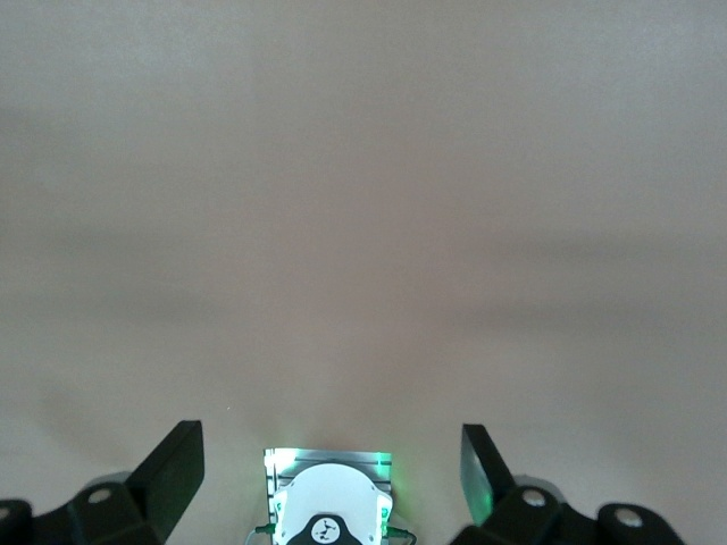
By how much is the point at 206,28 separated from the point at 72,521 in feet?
1.693

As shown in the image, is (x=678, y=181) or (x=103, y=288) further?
(x=103, y=288)

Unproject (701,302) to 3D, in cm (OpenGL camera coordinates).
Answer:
(44.6, -3.8, -58.0)

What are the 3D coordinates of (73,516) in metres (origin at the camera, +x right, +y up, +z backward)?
(-0.067, -0.055, -0.099)

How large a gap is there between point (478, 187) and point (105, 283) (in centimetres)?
50.7

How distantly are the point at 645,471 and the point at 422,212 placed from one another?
21.52 inches

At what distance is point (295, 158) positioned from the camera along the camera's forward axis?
0.528 metres

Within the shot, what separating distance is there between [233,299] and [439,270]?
0.910ft

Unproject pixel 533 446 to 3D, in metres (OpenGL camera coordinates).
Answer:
(0.255, -0.263, -0.666)

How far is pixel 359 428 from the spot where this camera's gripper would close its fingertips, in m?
0.529

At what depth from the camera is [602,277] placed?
571 millimetres

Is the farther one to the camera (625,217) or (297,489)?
(297,489)

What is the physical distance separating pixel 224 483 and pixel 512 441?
462mm

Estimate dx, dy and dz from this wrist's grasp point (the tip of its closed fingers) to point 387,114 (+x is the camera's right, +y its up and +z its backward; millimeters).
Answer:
(36, 245, -345)

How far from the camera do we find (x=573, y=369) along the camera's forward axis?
61.9cm

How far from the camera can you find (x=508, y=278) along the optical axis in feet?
1.887

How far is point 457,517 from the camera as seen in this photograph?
0.719 meters

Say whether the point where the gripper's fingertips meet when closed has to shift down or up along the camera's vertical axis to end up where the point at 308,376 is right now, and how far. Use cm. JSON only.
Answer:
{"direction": "down", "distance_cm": 8.7}

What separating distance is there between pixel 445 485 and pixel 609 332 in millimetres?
345

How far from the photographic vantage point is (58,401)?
65.9cm

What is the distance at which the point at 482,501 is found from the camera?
121mm

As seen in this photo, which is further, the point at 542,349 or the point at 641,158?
the point at 542,349

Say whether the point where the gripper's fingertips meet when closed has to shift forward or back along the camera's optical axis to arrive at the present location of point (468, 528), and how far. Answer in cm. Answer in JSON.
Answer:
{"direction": "back", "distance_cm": 7.5}

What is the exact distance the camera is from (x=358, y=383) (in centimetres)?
63.5

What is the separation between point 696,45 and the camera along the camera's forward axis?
1.566 ft

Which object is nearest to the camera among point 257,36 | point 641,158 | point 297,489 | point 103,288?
point 257,36

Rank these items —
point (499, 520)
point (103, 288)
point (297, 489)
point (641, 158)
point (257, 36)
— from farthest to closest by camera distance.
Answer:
1. point (297, 489)
2. point (103, 288)
3. point (641, 158)
4. point (257, 36)
5. point (499, 520)
